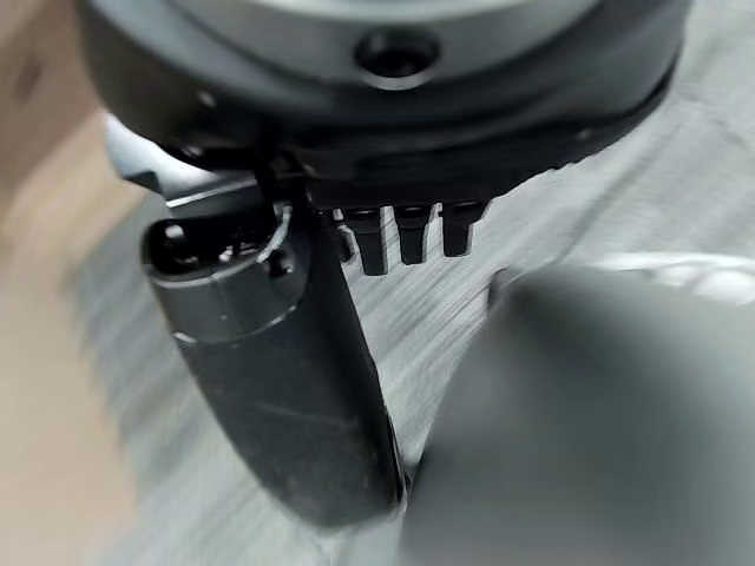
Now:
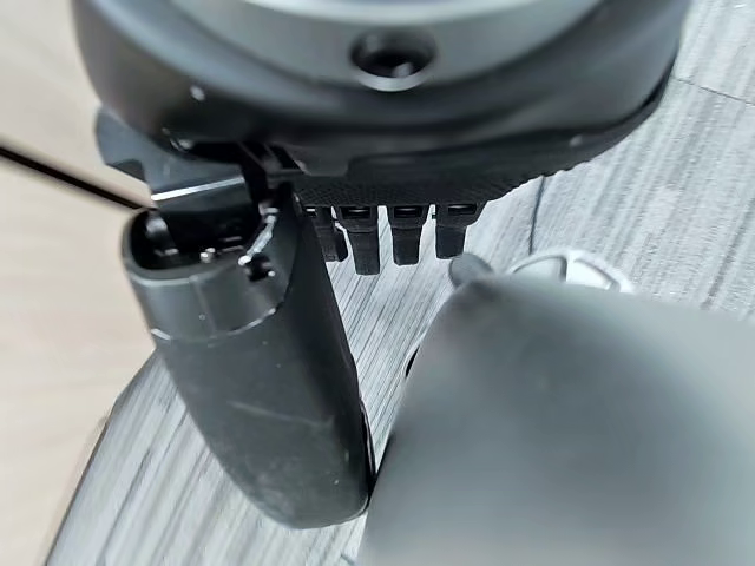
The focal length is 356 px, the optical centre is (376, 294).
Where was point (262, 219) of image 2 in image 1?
moved
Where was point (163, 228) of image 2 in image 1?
on the gripper
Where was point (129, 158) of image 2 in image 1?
on the gripper
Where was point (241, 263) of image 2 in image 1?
moved
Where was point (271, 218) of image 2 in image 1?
moved
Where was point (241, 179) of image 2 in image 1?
moved
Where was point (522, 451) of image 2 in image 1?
out of view
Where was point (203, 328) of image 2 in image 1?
moved
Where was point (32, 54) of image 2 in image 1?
out of view
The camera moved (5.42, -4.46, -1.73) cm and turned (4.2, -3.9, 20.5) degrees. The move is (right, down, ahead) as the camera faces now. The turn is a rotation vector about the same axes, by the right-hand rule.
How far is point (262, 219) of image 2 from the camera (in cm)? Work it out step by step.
Same point in image 1: it moved, so can't triangulate
Depth by eye ≈ 6.2 cm
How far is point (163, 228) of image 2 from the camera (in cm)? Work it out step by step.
Same point in image 1: it moves with the camera, so can't triangulate
Depth by eye ≈ 6.9 cm
